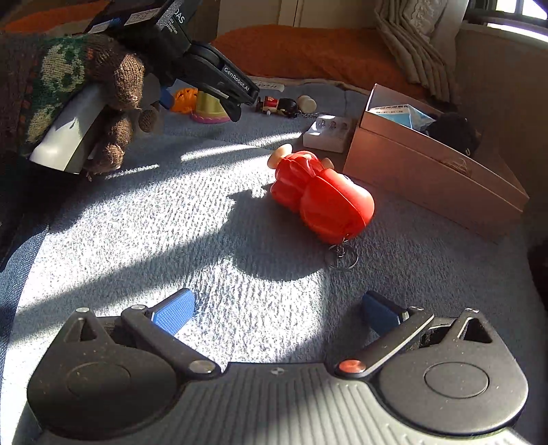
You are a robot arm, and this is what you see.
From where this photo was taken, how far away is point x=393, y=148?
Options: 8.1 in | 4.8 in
8.1 in
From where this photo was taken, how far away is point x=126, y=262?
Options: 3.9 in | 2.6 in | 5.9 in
5.9 in
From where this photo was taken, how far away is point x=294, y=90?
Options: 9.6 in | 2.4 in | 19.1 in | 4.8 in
19.1 in
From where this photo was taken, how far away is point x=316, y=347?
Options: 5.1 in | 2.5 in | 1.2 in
5.1 in
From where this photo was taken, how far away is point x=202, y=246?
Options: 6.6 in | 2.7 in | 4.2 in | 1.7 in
6.6 in
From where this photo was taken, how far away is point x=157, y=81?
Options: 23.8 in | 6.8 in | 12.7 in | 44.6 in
6.8 in
